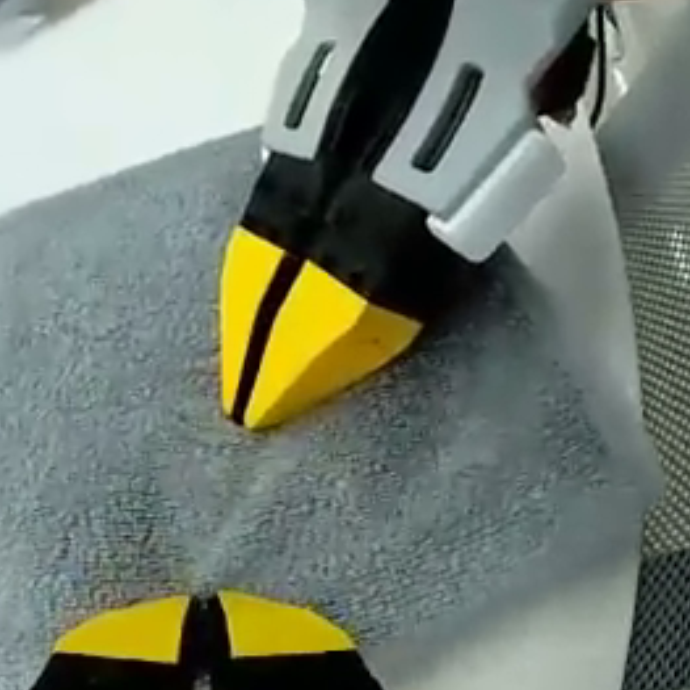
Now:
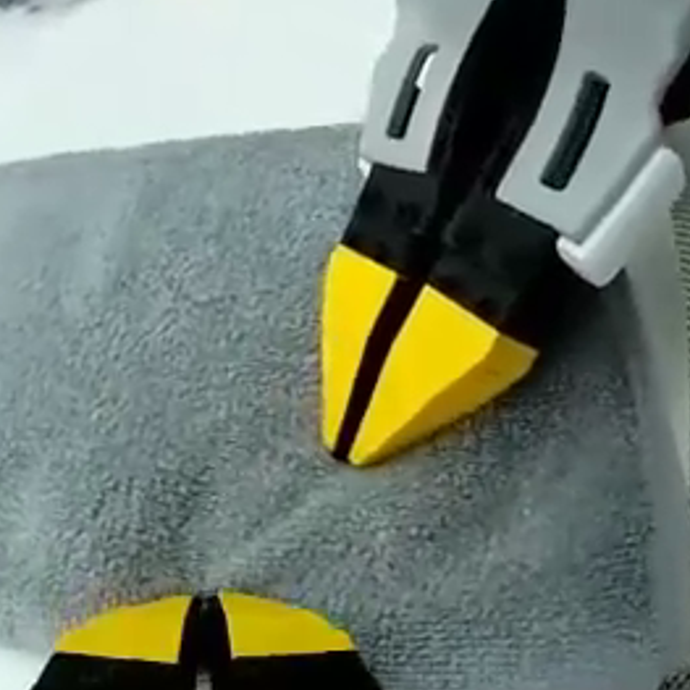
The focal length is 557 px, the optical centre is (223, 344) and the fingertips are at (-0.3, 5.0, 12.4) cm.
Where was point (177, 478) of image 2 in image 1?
[129, 496]
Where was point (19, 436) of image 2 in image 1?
out of view
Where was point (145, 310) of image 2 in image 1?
[49, 358]
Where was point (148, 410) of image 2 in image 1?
[79, 445]
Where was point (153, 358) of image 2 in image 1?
[70, 398]
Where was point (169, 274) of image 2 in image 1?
[62, 320]
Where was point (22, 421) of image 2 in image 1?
out of view
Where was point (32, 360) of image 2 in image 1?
out of view
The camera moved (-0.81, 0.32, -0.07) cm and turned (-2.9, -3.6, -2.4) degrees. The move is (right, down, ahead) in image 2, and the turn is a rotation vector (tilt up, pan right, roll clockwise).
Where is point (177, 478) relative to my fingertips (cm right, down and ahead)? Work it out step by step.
Match in image 1: (129, 496)
Lens distortion: too large to triangulate
Estimated depth ≈ 13.5 cm
Right of the camera = (x - centre x) * depth / focal length = (177 - 223) * 13.5 / 557 = -1.1 cm
Down from the camera = (y - centre y) * depth / focal length = (478 - 344) * 13.5 / 557 = 3.2 cm
From the fingertips = (right, down, depth) - fingertips = (-1.1, 3.2, 13.5) - (-0.3, 5.0, 12.4) = (-0.8, -1.8, 1.1) cm
Between the fingers? maybe
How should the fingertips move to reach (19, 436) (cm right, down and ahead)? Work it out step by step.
Match in image 1: out of view, so can't triangulate
Estimated depth ≈ 15.1 cm
Right of the camera ≈ -5.8 cm
Down from the camera ≈ 2.6 cm
From the fingertips = (right, down, depth) - fingertips = (-5.8, 2.6, 15.1) - (-0.3, 5.0, 12.4) = (-5.5, -2.4, 2.7) cm
Between the fingers? no
